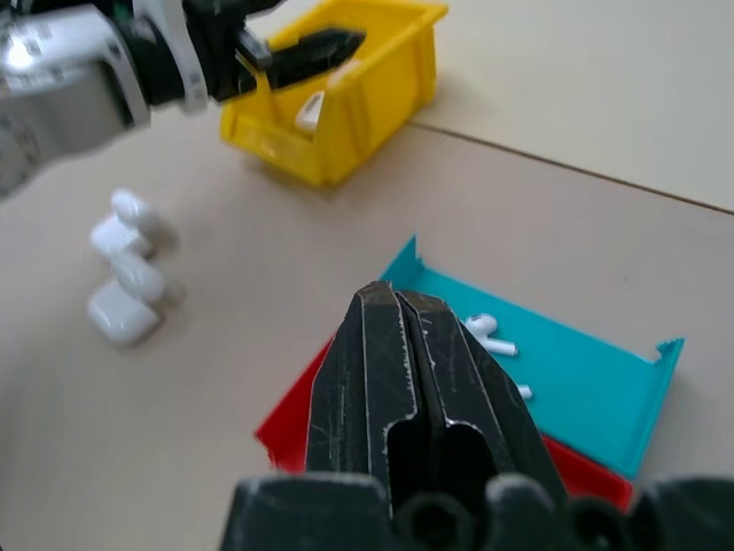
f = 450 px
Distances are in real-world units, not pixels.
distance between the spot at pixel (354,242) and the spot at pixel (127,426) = 18.4 centimetres.
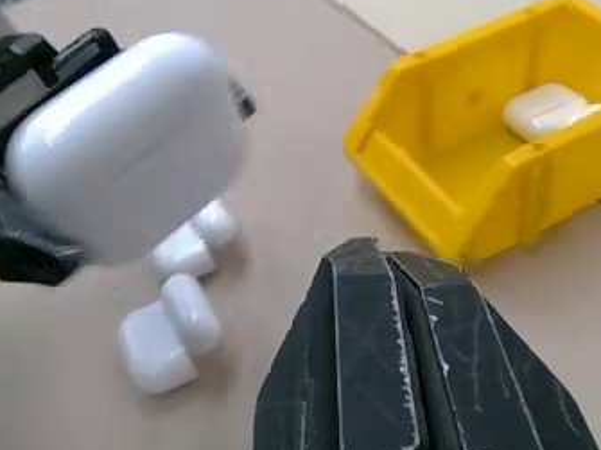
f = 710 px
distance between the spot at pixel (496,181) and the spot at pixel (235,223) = 16.1 centimetres.
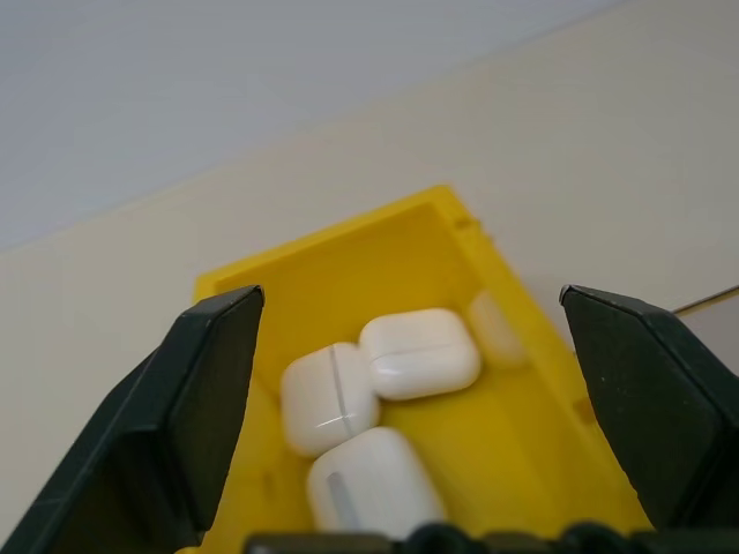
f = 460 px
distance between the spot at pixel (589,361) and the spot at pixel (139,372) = 8.4 centimetres.
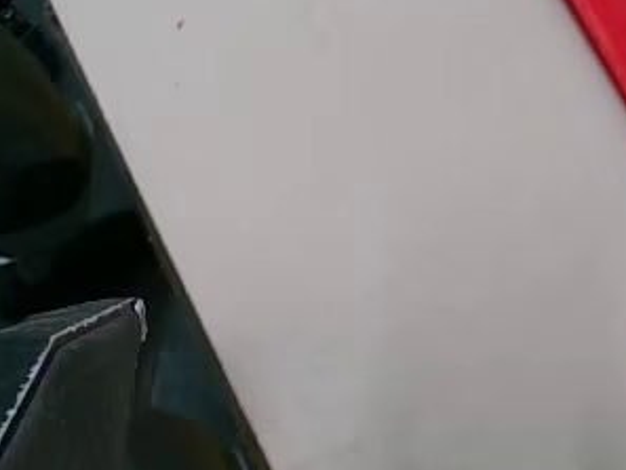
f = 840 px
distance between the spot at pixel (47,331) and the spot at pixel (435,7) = 14.0 centimetres.
